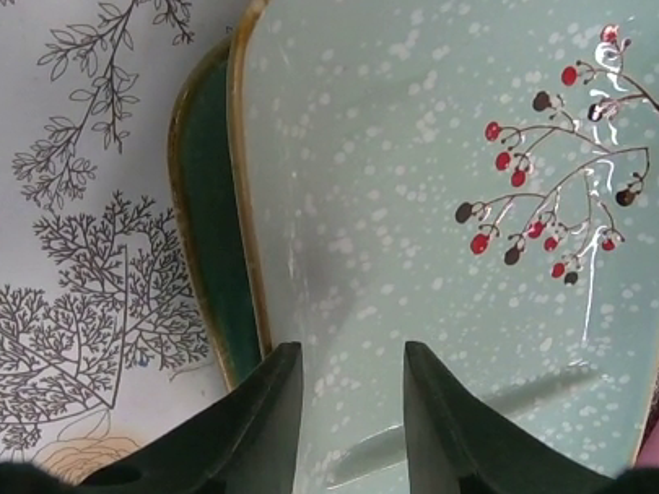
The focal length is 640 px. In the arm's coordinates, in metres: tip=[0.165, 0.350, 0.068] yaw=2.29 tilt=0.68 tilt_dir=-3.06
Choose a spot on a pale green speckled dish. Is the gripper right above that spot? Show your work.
Pale green speckled dish: at (466, 112)
Spot straight below the gripper: (315, 320)
Offset right in the picture ≈ 0.043 m
Offset up in the picture ≈ 0.052 m
Picture right, in the arm's axes = (cos(yaw), sin(yaw)) = (cos(2.29), sin(2.29)) = (-0.659, 0.752)
Picture up, in the arm's axes = (-sin(yaw), cos(yaw)) = (-0.752, -0.659)
Move = offset right × picture right + offset up × picture up = 0.043 × (-0.659, 0.752) + 0.052 × (-0.752, -0.659) = (-0.067, -0.002) m
New position = tip + move = (0.165, 0.350) + (-0.067, -0.002) = (0.098, 0.348) m
Distance to move = √((-0.067)² + (-0.002)²) = 0.067 m
Lined up (within 0.02 m)? 0.067 ≥ 0.02, so no
